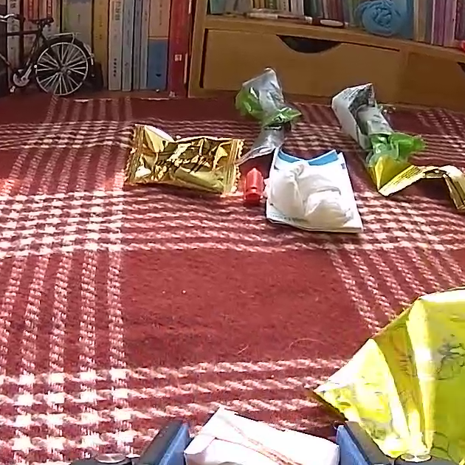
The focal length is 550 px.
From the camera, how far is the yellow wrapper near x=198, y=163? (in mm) approximately 346 mm
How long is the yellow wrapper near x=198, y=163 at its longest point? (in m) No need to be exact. approximately 0.07 m
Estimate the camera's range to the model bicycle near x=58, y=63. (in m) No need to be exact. approximately 0.53 m
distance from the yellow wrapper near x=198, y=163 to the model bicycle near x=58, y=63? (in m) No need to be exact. approximately 0.31 m
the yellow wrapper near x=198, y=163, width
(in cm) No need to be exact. approximately 3 cm
